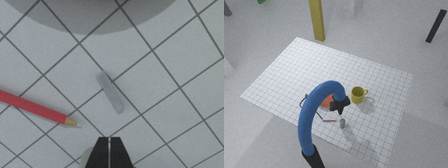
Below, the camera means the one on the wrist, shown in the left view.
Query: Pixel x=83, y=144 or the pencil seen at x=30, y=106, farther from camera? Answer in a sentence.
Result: Of the pair pixel x=83, y=144 and the pencil seen at x=30, y=106, the one farther out is pixel x=83, y=144.
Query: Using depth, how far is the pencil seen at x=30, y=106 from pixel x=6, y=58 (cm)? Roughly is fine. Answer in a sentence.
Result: In the real scene, the pencil seen at x=30, y=106 and pixel x=6, y=58 are separated by 4 cm, point to point.
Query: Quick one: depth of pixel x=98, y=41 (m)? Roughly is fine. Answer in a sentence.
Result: Pixel x=98, y=41 has a depth from the camera of 0.13 m.
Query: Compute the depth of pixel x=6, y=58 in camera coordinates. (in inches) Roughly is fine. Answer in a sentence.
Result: The range from the camera to pixel x=6, y=58 is 5 in.
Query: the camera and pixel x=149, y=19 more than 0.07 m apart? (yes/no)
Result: yes
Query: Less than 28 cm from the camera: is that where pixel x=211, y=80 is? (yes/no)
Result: yes
